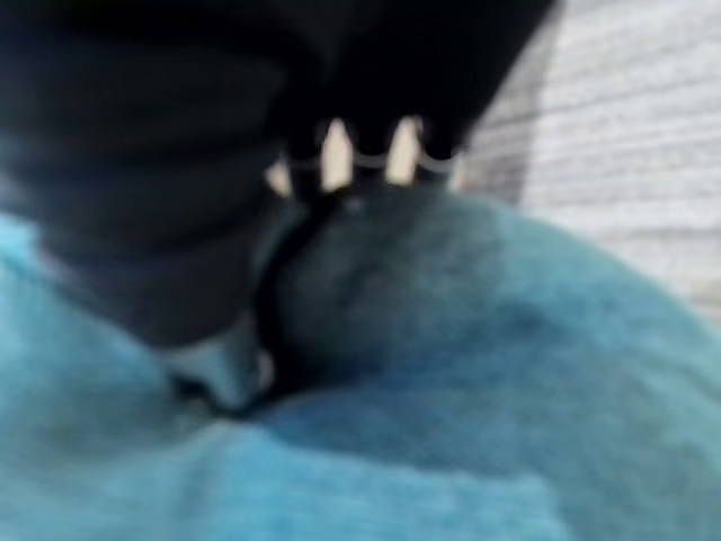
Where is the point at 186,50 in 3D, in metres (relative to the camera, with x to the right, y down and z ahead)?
(-0.019, -0.029, 0.043)

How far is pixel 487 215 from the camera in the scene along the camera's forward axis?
97mm

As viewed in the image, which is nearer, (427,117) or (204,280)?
(204,280)

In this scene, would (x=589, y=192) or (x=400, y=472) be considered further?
(x=589, y=192)

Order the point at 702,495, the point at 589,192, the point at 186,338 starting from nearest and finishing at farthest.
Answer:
the point at 702,495, the point at 186,338, the point at 589,192

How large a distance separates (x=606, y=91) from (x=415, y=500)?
395 millimetres

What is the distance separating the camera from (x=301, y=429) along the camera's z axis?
0.074 meters

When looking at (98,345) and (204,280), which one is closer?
(204,280)

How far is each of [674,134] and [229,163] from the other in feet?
1.154

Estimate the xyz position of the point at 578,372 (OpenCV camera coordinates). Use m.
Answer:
(0.048, 0.017, 0.073)

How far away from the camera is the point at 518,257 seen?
0.289ft

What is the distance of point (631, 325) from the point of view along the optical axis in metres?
0.078

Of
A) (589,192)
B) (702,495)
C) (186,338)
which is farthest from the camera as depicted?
(589,192)

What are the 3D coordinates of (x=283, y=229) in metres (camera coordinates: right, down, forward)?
(-0.017, -0.017, 0.102)

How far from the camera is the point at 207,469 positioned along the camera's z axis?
0.236 feet

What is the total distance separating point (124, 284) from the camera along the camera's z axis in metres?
0.066

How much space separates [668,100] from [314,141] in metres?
0.324

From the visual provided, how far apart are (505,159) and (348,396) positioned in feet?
1.172

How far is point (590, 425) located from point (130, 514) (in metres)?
0.086

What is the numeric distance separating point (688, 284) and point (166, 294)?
0.998 feet

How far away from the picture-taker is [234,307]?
0.264 feet

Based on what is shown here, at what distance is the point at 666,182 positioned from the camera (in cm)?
25.8

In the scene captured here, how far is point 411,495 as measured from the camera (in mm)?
61
